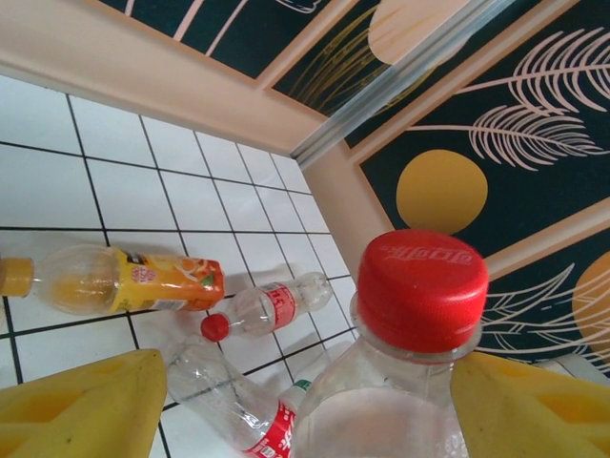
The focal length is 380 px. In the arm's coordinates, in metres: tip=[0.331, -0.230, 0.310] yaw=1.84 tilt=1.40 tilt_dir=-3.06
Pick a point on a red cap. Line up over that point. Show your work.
Red cap: pixel (422, 286)
Where the gripper would land: (308, 368)
Offset right in the image ≈ -0.002 m
Offset up in the image ≈ 0.005 m
Image right, in the arm's axes = (cos(yaw), sin(yaw)) = (cos(1.84), sin(1.84)) = (-0.266, 0.964)
Image up, in the arm's axes = (-sin(yaw), cos(yaw)) = (-0.964, -0.266)
Move = offset right × image right + offset up × image up = -0.002 × (-0.266, 0.964) + 0.005 × (-0.964, -0.266) = (-0.004, -0.003) m
Goal = tip + move = (0.331, -0.230) + (-0.004, -0.003) = (0.327, -0.233) m
Length of the move = √((-0.004)² + (-0.003)²) = 0.005 m
Lined up before moving (within 0.02 m)? 0.005 < 0.02, so yes
